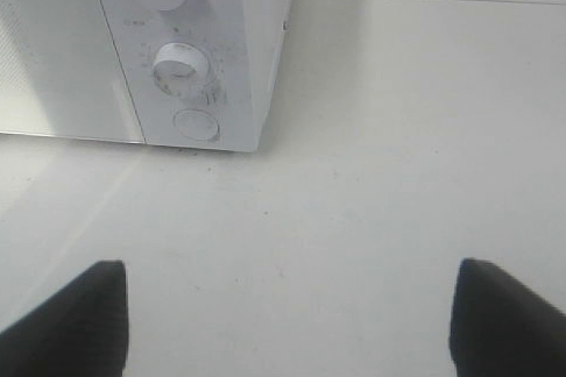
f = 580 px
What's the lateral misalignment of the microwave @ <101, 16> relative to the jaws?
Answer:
0.116m to the left
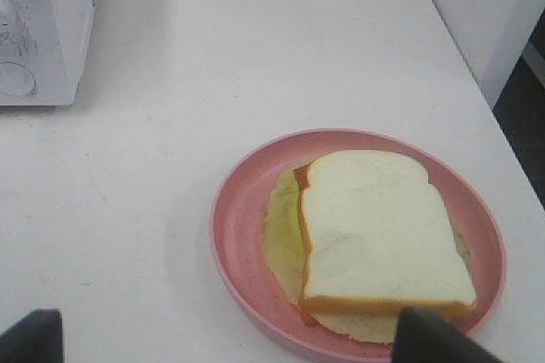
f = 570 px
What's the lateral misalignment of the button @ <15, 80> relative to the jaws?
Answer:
0.173m to the left
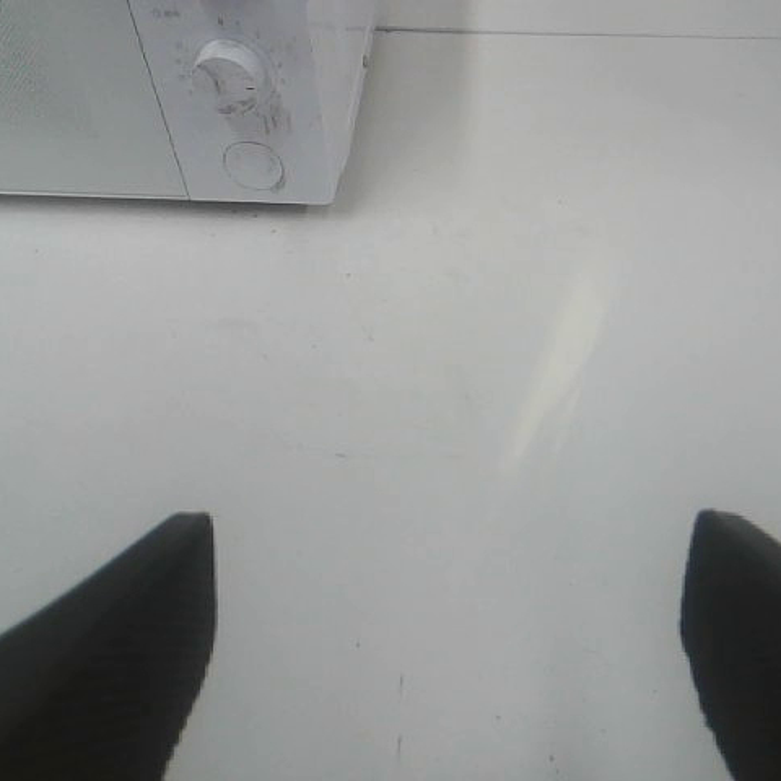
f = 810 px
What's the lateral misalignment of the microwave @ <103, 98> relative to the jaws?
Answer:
0.190m to the left
